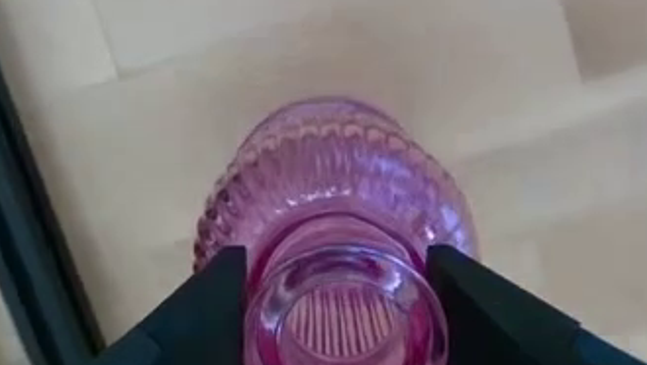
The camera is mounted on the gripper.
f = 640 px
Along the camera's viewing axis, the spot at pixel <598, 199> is 8.9 inches out.
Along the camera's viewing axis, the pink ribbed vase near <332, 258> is 3.7 inches out.
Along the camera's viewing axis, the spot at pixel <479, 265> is 3.9 inches out.
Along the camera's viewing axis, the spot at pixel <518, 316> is 3.2 inches out.
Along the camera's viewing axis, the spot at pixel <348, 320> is 3.8 inches out.
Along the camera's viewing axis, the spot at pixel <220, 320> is 3.0 inches out.
